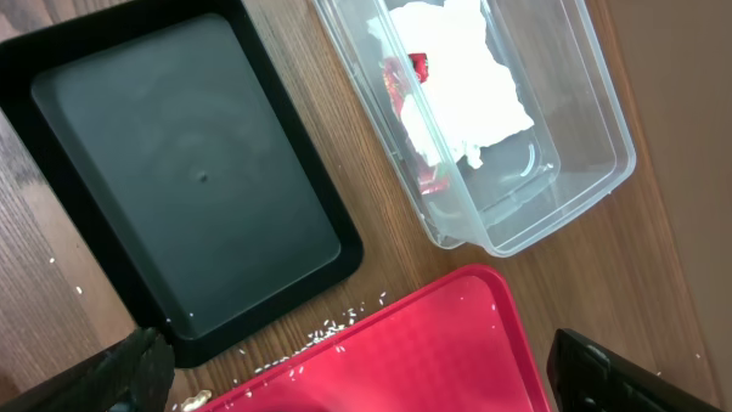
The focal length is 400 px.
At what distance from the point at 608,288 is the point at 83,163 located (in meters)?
0.586

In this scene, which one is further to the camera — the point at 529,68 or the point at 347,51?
the point at 529,68

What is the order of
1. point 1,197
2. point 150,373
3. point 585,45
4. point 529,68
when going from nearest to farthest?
point 150,373 → point 1,197 → point 585,45 → point 529,68

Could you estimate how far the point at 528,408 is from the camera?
0.458 metres

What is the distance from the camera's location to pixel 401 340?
1.327 ft

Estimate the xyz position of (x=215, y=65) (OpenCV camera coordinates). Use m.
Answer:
(-0.132, -0.124, 0.345)

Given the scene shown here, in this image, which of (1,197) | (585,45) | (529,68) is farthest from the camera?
(529,68)

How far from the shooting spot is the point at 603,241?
49.9 cm

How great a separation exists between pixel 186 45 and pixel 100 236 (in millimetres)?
175

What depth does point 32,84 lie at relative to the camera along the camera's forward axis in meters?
0.300

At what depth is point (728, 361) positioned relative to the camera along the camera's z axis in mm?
551

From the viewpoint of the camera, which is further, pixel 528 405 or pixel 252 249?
pixel 528 405

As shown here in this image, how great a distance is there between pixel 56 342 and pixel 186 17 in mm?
288

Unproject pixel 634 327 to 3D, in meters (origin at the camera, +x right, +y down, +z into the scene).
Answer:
(0.353, 0.160, 0.518)

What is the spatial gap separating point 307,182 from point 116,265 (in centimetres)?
17.2

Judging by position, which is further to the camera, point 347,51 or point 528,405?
point 528,405

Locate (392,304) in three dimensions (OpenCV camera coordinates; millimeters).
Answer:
(26, 101, 403)

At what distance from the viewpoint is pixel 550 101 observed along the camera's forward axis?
0.424 m

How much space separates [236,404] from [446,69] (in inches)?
14.76

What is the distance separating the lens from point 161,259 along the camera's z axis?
33.0 cm

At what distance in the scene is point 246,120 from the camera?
1.159ft

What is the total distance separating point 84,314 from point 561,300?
0.494m

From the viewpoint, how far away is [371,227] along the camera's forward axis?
1.296ft
